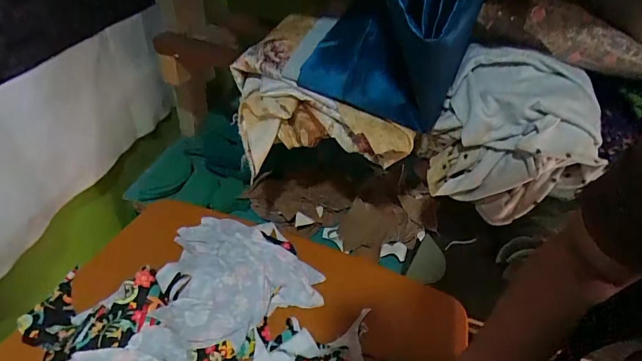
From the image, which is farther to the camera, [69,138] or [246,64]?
[69,138]

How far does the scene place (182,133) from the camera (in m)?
0.84

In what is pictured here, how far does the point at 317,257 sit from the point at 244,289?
113mm

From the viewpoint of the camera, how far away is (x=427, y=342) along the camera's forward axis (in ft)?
1.54

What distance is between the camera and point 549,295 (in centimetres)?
35.4

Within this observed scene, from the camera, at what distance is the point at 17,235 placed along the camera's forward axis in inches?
23.37

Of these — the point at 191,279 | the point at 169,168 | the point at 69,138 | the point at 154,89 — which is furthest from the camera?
the point at 154,89

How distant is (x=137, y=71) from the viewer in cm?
79.3

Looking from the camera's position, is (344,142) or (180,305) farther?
(344,142)

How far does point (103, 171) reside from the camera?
72.9 centimetres

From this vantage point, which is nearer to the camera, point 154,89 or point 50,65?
point 50,65

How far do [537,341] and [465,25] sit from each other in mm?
317

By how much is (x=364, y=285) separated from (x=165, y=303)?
9.60 inches

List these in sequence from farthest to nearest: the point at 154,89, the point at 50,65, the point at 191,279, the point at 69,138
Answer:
the point at 154,89
the point at 69,138
the point at 50,65
the point at 191,279

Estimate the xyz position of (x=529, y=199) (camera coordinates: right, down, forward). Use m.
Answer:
(0.257, 0.023, 0.500)

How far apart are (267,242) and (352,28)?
1.023 ft

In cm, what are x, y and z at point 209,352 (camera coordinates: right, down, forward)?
(-12.3, 18.9, 45.0)

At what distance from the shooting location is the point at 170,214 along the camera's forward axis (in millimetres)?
596

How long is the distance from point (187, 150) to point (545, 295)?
674 mm

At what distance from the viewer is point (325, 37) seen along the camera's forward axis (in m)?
0.55

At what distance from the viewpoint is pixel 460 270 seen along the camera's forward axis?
2.603 feet

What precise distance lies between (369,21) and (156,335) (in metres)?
0.47

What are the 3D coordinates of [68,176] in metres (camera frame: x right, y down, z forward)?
(-0.401, -0.006, 0.649)
